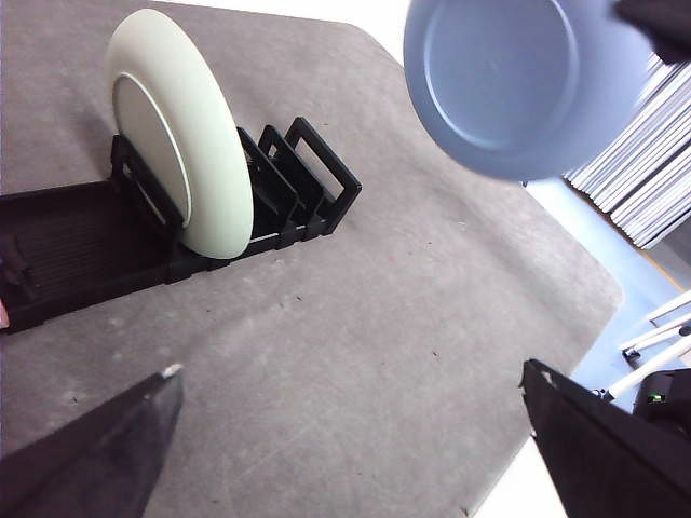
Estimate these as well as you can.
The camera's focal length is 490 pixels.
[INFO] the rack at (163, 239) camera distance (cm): 42
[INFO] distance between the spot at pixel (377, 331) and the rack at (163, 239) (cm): 24
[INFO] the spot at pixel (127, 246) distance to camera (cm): 44
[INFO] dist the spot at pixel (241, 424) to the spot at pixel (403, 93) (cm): 78
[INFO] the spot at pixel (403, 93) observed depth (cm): 99
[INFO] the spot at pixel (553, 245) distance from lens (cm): 87
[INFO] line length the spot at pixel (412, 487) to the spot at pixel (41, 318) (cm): 33
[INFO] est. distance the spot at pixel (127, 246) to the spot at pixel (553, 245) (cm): 70
